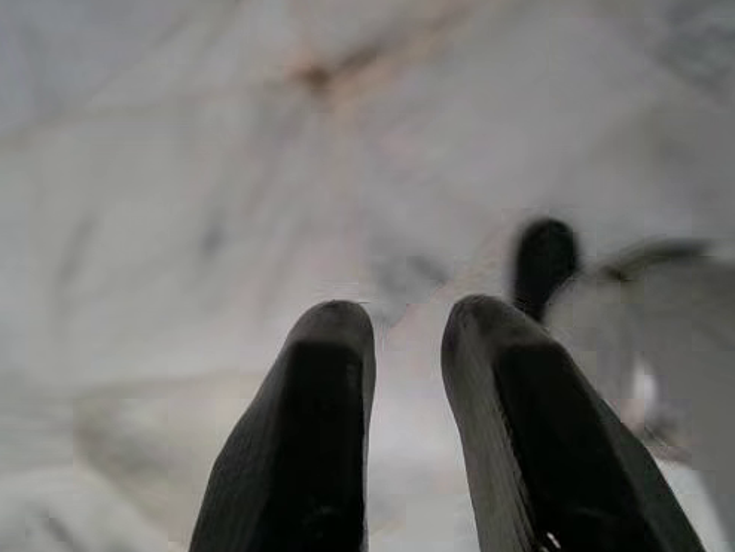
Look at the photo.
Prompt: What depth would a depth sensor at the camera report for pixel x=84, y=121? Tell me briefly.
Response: Relative to the camera, pixel x=84, y=121 sits at a depth of 78.9 centimeters.

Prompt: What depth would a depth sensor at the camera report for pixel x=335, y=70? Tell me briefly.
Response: Relative to the camera, pixel x=335, y=70 sits at a depth of 67.4 centimeters.

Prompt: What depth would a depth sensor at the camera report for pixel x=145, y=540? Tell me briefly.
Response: Relative to the camera, pixel x=145, y=540 sits at a depth of 79.2 centimeters.

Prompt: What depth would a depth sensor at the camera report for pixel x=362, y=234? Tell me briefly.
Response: Relative to the camera, pixel x=362, y=234 sits at a depth of 67.7 centimeters.

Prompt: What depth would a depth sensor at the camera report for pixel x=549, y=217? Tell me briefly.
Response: Relative to the camera, pixel x=549, y=217 sits at a depth of 64.6 centimeters.

